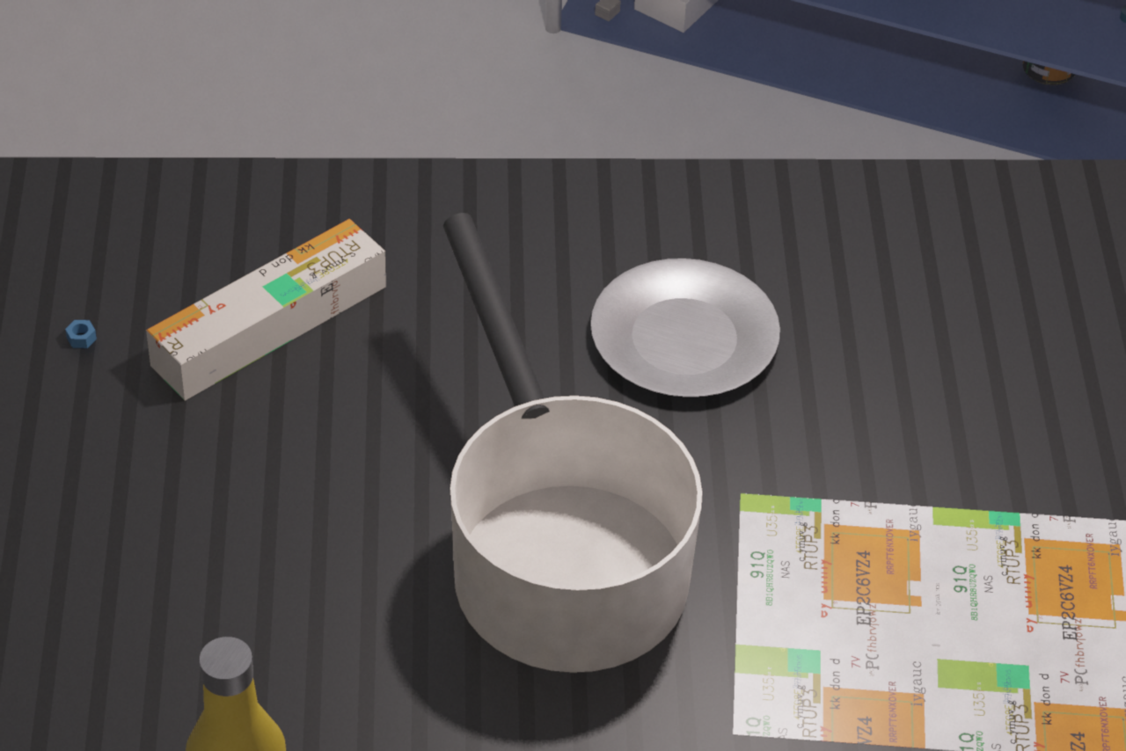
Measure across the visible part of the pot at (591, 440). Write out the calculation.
Real size ≈ 14.5 cm
Endpoints: (467, 444), (677, 438)
Size in pixels = √((677 − 467)² + (444 − 438)²) = 210 px
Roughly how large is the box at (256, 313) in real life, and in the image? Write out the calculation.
Real size ≈ 19.4 cm
Endpoints: (155, 370), (377, 245)
Size in pixels = √((377 − 155)² + (370 − 245)²) = 255 px
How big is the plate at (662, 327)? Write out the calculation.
Real size ≈ 14.2 cm
Endpoints: (591, 327), (778, 327)
Size in pixels = 778 − 591 = 187 px
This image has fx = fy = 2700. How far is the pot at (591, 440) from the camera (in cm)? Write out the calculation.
Distance from the camera = focal length × real size / size in pixels = 2700 × 14.5 / 210 = 186.4 cm
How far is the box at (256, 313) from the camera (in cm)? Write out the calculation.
Distance from the camera = focal length × real size / size in pixels = 2700 × 19.4 / 255 = 205.4 cm
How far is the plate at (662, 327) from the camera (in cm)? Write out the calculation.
Distance from the camera = focal length × real size / size in pixels = 2700 × 14.2 / 187 = 205.0 cm
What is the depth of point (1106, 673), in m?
1.85
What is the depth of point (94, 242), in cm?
210.4
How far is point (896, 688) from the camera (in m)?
1.84
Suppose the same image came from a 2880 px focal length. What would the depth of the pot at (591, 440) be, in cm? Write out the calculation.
Distance from the camera = focal length × real size / size in pixels = 2880 × 14.5 / 210 = 198.9 cm
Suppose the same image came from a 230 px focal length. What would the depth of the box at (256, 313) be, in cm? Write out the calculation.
Distance from the camera = focal length × real size / size in pixels = 230 × 19.4 / 255 = 17.5 cm
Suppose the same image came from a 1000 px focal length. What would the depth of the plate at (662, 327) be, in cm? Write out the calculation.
Distance from the camera = focal length × real size / size in pixels = 1000 × 14.2 / 187 = 75.9 cm
